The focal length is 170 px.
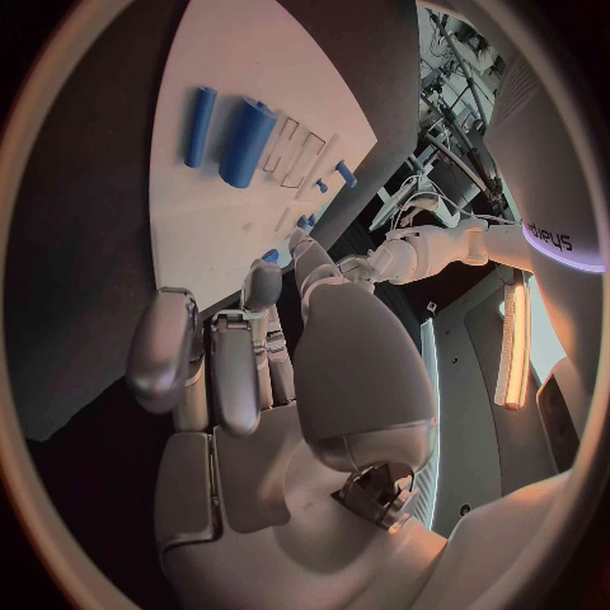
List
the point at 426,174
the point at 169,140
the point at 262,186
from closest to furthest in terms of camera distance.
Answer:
the point at 169,140 < the point at 262,186 < the point at 426,174

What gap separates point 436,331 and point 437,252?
8.525ft

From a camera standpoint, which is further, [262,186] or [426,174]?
[426,174]

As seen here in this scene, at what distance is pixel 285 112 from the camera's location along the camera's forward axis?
0.406 feet

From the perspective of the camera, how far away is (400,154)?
446mm

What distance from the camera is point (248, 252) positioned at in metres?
0.304

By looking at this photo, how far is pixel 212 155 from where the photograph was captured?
11.8 cm

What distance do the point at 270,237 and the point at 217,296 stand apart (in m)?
0.150

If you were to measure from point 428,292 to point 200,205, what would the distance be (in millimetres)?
3174

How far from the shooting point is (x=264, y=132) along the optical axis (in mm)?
106

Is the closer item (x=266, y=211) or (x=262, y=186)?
(x=262, y=186)

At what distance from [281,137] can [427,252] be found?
40.0cm

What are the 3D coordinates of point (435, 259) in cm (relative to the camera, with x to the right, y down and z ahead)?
(35.1, -9.1, 35.8)

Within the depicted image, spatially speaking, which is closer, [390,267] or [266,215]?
[266,215]

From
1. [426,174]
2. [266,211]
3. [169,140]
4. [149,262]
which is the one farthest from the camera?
[426,174]

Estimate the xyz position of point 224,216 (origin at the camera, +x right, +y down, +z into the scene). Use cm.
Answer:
(-9.4, -8.7, 19.0)

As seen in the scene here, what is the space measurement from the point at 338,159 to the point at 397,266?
0.233m

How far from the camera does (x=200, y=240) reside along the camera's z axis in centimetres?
18.7

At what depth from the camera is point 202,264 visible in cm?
22.7

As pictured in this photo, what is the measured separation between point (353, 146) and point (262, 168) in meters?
0.202

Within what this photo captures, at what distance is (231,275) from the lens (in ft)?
1.051

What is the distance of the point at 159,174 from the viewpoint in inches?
3.66

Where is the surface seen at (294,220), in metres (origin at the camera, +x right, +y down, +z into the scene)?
(-0.011, -0.134, 0.328)
